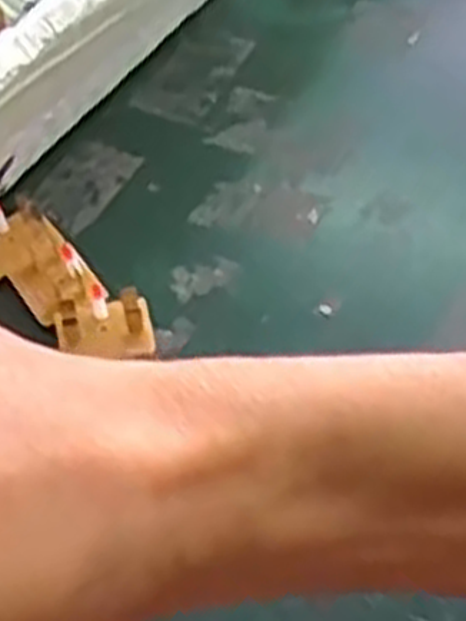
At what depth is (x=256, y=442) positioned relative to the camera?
0.169 metres

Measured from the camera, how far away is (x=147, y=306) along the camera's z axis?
14.58 inches

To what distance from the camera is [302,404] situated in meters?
0.176

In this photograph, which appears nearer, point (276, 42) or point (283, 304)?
point (283, 304)

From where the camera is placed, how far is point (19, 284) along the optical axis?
38.0cm

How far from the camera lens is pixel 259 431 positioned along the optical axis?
16.9 centimetres

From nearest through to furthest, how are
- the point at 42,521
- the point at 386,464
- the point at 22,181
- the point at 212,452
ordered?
the point at 42,521 < the point at 212,452 < the point at 386,464 < the point at 22,181

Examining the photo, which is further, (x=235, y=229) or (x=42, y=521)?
(x=235, y=229)

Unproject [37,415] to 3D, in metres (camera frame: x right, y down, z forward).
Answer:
(-0.025, 0.014, 0.145)

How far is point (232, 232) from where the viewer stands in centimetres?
39.2

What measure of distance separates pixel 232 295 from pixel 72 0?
0.349 ft

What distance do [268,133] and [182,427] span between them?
0.278m

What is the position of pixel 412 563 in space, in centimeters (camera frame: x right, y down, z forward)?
(3.2, 4.6, 19.8)

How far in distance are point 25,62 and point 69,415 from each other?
0.740 feet

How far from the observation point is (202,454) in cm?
16.1

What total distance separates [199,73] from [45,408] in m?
0.321

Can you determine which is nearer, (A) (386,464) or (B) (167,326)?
(A) (386,464)

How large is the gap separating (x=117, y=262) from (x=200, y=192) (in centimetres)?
4.3

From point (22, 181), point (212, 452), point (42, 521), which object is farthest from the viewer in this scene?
point (22, 181)

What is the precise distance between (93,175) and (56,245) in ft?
0.139

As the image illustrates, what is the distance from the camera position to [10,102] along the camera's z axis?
36.3cm

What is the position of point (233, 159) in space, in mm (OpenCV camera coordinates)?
(0, -55, 417)

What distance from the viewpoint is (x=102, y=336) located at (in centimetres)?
36.0
